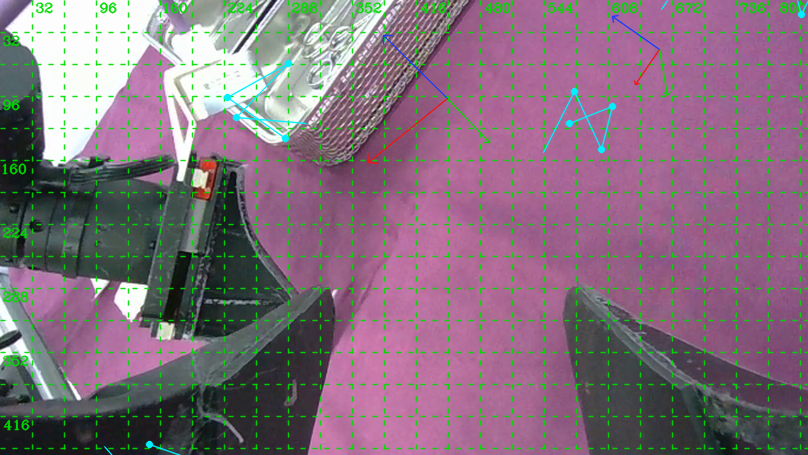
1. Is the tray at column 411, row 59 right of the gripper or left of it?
left
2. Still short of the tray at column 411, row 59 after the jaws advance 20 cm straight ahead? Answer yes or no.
Yes
